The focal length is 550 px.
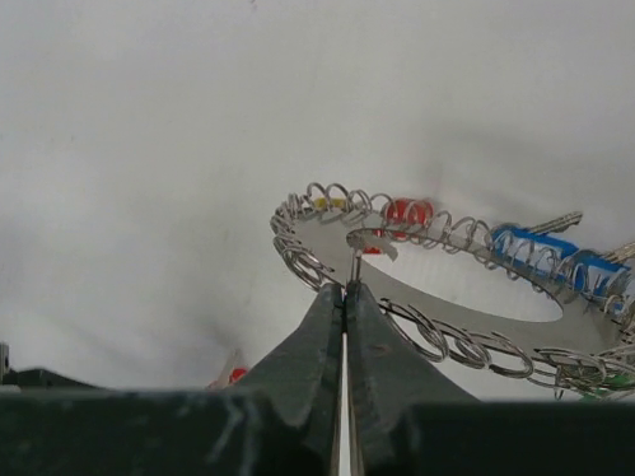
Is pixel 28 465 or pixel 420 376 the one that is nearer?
pixel 28 465

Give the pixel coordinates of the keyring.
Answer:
(472, 299)

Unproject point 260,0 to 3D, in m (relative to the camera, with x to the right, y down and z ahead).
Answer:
(-0.044, -0.183, 0.422)

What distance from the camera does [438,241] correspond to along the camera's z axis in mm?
317

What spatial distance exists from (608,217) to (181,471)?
0.289 m

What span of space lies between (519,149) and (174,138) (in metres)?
0.285

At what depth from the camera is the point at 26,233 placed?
22.78 inches

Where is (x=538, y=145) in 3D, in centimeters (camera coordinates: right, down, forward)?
(12.2, -5.1, 29.5)

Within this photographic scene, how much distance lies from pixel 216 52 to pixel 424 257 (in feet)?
0.805

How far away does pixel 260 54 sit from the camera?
1.370ft

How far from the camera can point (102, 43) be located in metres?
0.532

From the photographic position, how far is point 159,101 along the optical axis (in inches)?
18.84

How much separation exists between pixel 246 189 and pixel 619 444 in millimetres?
393

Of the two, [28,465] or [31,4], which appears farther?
[31,4]

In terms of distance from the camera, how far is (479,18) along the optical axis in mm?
319

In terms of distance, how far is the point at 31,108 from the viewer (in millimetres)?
593

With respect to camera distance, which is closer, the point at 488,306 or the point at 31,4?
the point at 488,306

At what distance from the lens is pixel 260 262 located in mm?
402
